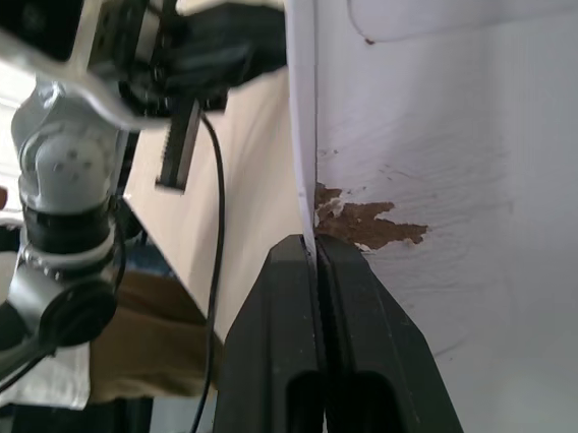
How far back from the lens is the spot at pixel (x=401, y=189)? 114mm
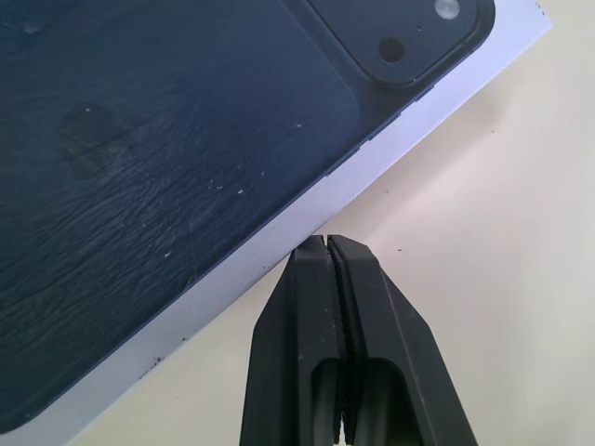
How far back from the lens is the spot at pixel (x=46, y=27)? 87mm
